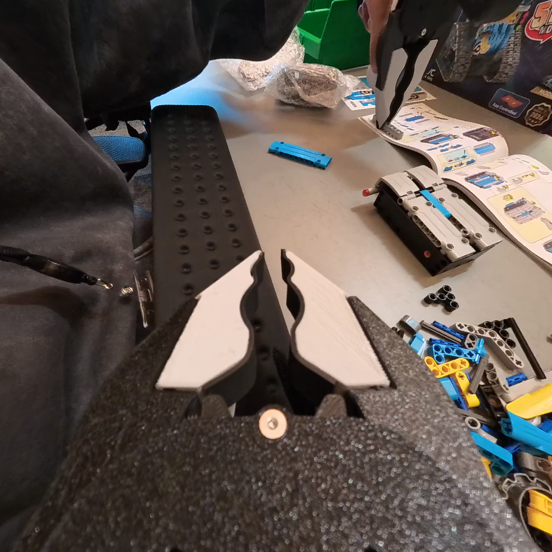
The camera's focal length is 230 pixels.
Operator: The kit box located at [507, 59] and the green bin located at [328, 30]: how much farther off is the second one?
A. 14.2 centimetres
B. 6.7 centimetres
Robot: B
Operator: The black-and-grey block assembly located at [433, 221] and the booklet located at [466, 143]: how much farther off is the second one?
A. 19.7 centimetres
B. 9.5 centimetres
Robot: B
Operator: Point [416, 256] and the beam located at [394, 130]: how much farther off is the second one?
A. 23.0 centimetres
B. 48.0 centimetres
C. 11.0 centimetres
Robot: C
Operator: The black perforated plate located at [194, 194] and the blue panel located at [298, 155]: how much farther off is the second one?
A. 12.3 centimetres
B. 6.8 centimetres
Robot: B
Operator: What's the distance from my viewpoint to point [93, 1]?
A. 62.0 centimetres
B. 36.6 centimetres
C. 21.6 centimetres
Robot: C
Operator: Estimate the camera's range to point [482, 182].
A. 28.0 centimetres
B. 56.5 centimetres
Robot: A
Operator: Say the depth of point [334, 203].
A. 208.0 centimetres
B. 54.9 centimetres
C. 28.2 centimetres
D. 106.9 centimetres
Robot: C
